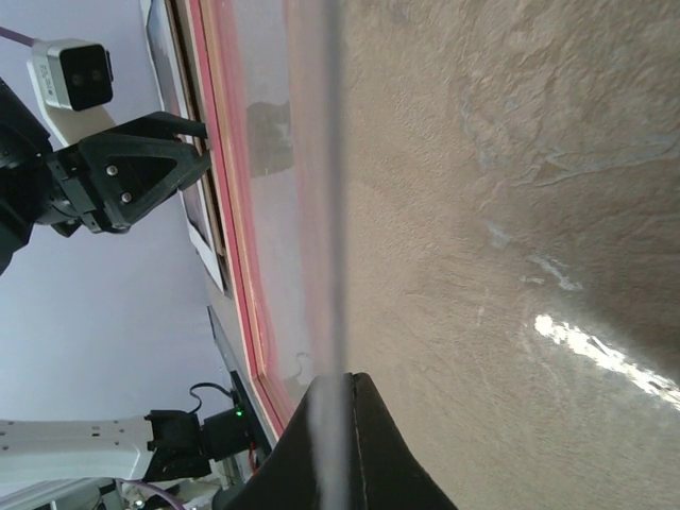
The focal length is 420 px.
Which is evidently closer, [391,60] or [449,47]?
[449,47]

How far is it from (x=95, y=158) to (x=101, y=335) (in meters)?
0.605

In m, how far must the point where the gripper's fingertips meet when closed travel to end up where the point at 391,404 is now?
0.087

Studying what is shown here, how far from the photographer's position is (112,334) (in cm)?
79.1

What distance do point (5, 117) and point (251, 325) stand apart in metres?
0.255

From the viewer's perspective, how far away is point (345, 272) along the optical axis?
185 mm

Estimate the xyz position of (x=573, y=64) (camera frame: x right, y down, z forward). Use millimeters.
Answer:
(41, -34, 73)

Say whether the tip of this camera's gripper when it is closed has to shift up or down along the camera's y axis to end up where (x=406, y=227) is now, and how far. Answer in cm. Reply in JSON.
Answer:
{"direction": "up", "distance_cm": 4.1}

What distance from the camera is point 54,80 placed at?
11.23 inches

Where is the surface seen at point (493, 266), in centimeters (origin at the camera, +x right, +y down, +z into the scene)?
(3.8, 0.3, 10.3)

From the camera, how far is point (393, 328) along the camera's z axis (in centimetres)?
15.6

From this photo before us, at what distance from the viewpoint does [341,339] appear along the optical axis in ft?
0.686

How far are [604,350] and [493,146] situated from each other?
4.8cm

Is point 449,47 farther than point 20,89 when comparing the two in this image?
No

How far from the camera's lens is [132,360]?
0.827 meters

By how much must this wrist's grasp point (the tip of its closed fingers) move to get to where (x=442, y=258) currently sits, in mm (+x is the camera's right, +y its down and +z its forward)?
(29, -32, 24)

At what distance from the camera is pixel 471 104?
0.317ft

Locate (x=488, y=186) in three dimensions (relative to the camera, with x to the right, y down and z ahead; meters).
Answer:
(0.035, -0.016, 0.098)

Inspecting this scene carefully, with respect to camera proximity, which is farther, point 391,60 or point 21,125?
point 21,125

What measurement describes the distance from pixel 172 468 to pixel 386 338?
508 millimetres

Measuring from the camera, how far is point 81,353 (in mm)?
774

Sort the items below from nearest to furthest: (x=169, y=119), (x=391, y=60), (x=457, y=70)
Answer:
(x=457, y=70)
(x=391, y=60)
(x=169, y=119)

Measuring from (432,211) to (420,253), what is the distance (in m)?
0.016

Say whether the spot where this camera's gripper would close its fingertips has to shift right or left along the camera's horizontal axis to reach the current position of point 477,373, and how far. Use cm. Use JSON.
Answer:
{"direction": "right", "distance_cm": 3.8}

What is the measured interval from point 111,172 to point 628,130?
1.038ft

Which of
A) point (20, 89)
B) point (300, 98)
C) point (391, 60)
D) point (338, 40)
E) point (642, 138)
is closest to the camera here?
point (642, 138)

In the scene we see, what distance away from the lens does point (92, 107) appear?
12.22 inches
